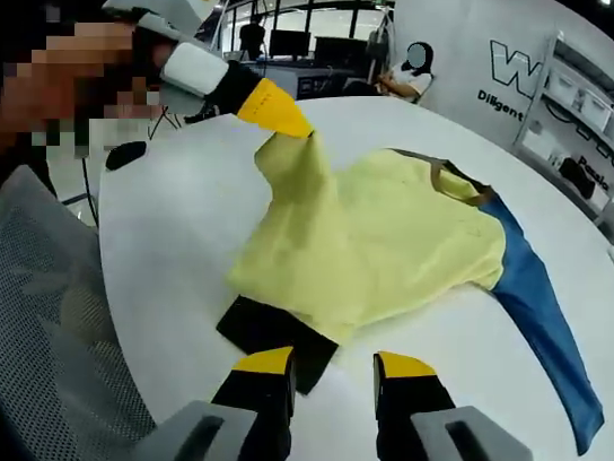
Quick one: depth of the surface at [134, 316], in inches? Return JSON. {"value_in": 6.5}
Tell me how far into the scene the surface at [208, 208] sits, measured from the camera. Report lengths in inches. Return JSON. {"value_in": 10.8}
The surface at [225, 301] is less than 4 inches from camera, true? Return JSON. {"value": false}
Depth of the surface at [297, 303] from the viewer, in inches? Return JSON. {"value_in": 5.9}
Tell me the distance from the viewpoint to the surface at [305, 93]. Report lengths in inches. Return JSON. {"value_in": 77.2}
